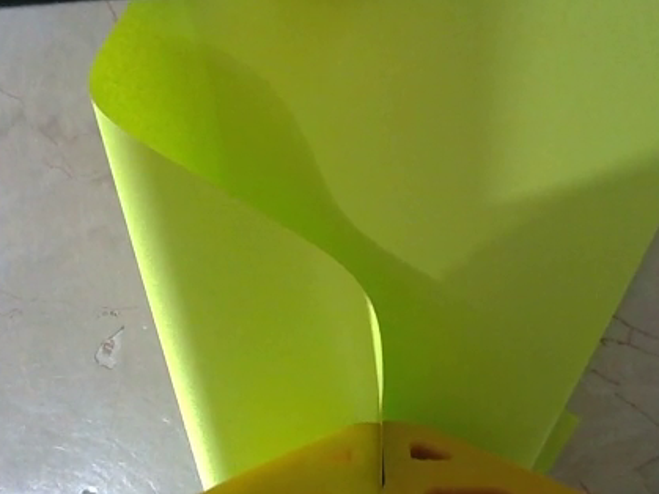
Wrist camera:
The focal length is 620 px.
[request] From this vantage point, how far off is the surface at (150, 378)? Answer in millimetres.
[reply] 129
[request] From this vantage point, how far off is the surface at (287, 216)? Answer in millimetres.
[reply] 101
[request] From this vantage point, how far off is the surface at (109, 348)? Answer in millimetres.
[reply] 134
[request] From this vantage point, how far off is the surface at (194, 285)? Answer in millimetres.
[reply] 112
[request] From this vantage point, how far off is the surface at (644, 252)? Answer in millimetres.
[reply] 78
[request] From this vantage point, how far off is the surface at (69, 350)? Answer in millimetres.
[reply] 140
